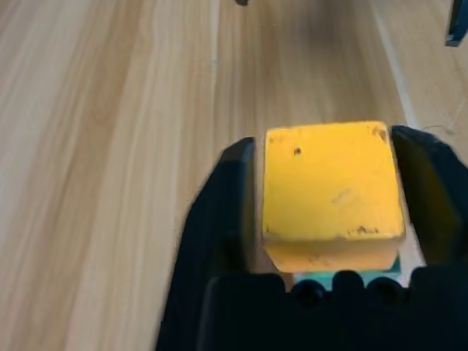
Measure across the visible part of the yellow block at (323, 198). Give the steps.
Actual span ~ 4.1 cm
Endpoints: (264, 202), (399, 194)
Span in pixels = sqrt((399 - 264)**2 + (202 - 194)**2) = 135 px
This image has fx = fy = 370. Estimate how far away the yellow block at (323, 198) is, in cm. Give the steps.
Depth = focal length * actual span / span in pixels = 370 * 4.1 / 135 = 11.2 cm
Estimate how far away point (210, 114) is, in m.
0.283
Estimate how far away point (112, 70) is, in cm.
32.2
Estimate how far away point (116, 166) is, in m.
0.269
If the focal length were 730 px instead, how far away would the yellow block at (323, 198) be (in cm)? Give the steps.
Depth = focal length * actual span / span in pixels = 730 * 4.1 / 135 = 22.2 cm
